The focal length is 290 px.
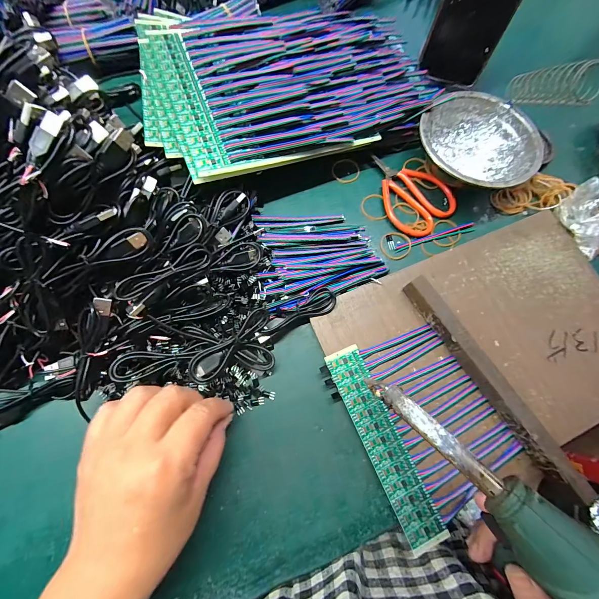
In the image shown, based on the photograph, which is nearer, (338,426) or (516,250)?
(338,426)

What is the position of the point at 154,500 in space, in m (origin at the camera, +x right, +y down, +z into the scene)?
(-0.080, 0.110, 0.158)

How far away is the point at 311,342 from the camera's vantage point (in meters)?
0.276

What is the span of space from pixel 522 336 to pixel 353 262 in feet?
0.582

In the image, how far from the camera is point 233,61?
294mm

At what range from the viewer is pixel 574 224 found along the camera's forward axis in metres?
0.313

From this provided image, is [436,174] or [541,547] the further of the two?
[436,174]

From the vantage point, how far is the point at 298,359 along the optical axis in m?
0.270

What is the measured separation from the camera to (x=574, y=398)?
267mm

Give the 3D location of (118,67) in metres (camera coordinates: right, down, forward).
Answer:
(-0.219, -0.281, 0.348)

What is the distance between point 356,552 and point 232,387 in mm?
162

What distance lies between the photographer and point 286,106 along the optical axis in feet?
0.956

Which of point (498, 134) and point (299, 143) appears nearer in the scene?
point (299, 143)

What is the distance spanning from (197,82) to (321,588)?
0.441 m

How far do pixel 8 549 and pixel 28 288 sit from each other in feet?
0.641

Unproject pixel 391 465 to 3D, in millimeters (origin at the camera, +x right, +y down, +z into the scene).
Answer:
(77, 138, 240)

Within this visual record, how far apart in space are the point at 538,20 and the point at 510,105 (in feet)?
1.772

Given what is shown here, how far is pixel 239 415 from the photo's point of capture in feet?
0.820

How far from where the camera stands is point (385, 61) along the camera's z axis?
0.321 m

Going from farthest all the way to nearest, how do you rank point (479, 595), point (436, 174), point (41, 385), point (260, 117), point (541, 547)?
1. point (436, 174)
2. point (260, 117)
3. point (41, 385)
4. point (479, 595)
5. point (541, 547)

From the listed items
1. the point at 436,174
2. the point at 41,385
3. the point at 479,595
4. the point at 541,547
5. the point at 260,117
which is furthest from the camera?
the point at 436,174

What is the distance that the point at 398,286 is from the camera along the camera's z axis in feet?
0.945

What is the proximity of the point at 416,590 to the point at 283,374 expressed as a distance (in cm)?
18.2
